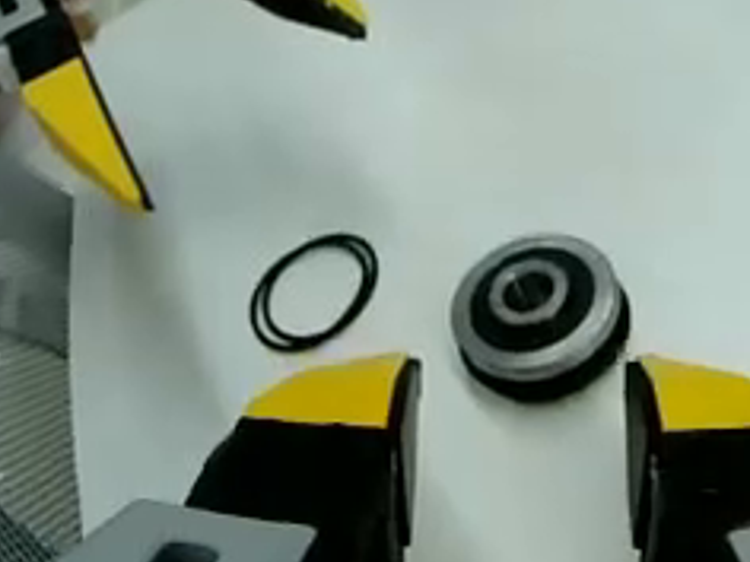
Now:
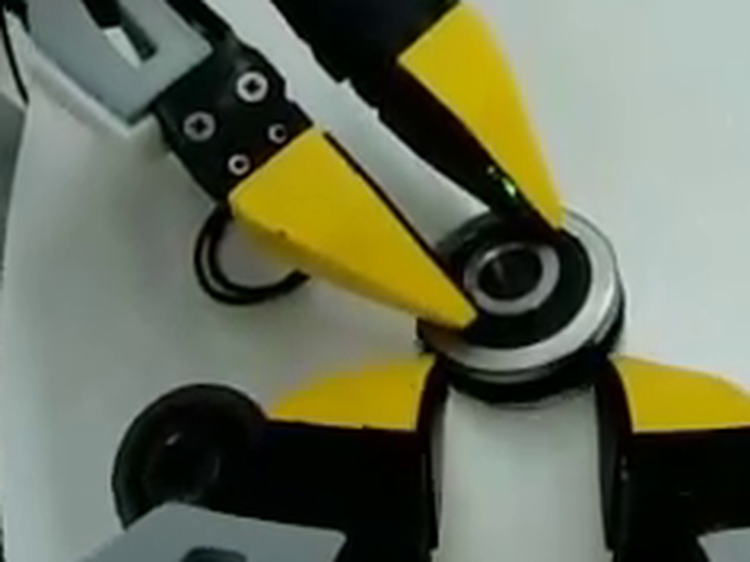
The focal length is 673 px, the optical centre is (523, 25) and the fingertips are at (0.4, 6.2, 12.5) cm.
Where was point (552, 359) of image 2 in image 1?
[573, 362]
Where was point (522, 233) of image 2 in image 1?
[536, 255]
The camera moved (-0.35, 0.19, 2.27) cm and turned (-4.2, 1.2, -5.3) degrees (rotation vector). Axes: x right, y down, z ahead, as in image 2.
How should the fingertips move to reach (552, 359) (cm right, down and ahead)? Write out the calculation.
Same point in image 1: (573, 362)
Lens distortion: too large to triangulate
Depth ~ 11.4 cm
Right of the camera ~ 0.5 cm
Down from the camera ~ 6.2 cm
Offset = (right, down, depth) - fingertips = (0.5, 6.2, 11.4) - (0.4, 6.2, 12.5) = (0.1, 0.0, -1.1) cm
Would closing now pinch that exact spot? yes
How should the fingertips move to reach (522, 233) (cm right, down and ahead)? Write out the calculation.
Same point in image 1: (536, 255)
Lens distortion: too large to triangulate
Depth ~ 13.4 cm
Right of the camera ~ 0.0 cm
Down from the camera ~ 4.3 cm
Offset = (right, down, depth) - fingertips = (0.0, 4.3, 13.4) - (0.4, 6.2, 12.5) = (-0.4, -1.9, 0.9) cm
Would closing now pinch that exact spot? no
